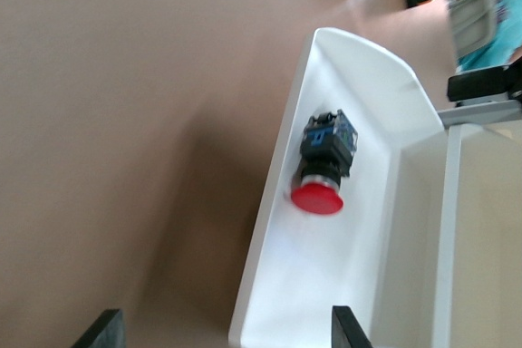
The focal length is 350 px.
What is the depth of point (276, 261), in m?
0.264
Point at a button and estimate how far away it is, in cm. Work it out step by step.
Location: (323, 161)
Edge pixels: (314, 213), (335, 113)
Apparent size = √((335 - 314)² + (213 - 113)²) = 102 px
Physical size ≈ 8.4 cm
Distance = focal length · physical size / apparent size = 350 · 8.4 / 102 = 28.8 cm
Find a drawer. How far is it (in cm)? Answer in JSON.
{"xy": [358, 261], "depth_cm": 34.9}
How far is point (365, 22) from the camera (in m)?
0.728
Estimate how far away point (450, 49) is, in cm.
128.6
